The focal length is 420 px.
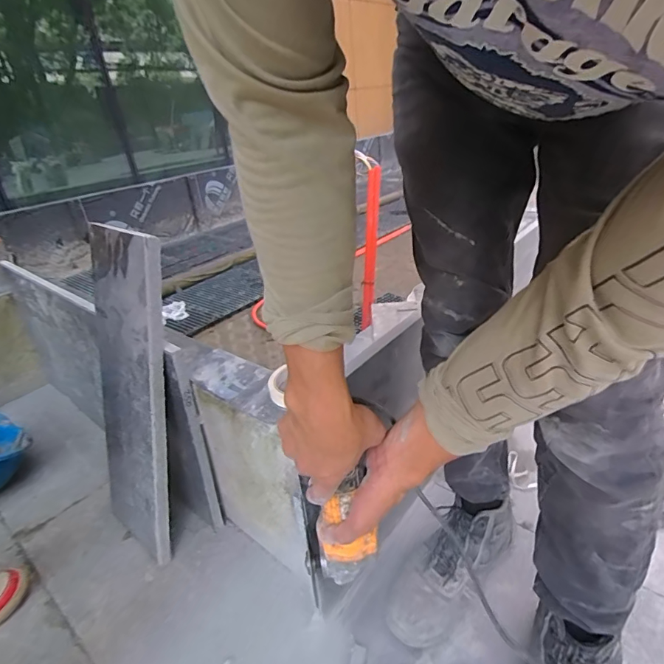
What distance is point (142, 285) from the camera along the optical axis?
62.7cm

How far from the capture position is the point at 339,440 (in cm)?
36.8

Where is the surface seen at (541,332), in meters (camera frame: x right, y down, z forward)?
(0.146, 0.000, 0.294)

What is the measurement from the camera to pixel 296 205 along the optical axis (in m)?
0.29

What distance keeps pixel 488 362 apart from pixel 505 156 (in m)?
0.26

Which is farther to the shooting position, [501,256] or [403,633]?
[403,633]

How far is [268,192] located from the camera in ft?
0.93

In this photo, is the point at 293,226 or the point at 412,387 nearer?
the point at 293,226

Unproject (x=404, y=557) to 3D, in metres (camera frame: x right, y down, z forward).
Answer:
(0.125, 0.389, 0.727)

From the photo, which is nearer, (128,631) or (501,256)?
(501,256)

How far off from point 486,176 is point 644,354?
0.910 ft

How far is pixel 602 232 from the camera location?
24.5 cm

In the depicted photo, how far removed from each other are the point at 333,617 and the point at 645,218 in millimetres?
708

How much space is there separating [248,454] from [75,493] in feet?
1.89

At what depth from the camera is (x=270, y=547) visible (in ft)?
2.52

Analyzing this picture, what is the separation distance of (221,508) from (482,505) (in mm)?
473

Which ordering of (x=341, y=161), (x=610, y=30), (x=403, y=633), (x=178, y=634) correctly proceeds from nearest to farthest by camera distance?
(x=610, y=30) → (x=341, y=161) → (x=403, y=633) → (x=178, y=634)

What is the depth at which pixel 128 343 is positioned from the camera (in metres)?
0.69

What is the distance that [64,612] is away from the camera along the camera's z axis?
0.72 m

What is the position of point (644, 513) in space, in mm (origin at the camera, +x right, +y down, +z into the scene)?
(291, 169, 392)

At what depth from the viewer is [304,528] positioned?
55.2 cm

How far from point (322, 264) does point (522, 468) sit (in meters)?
0.78

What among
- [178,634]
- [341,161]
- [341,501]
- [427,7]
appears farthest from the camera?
[178,634]
